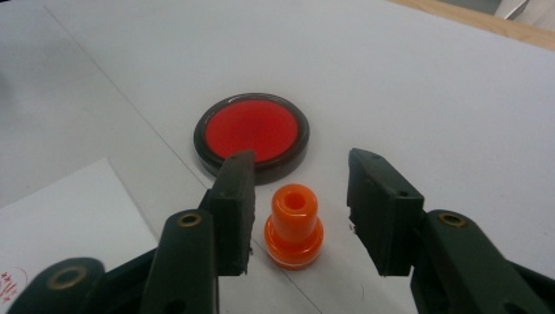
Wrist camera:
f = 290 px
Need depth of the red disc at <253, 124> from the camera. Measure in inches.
The red disc at <253, 124> is at a depth of 6.9in.

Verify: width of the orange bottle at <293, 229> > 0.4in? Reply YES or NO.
YES

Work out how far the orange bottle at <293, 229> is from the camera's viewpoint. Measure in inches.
The range from the camera to the orange bottle at <293, 229> is 4.3in.

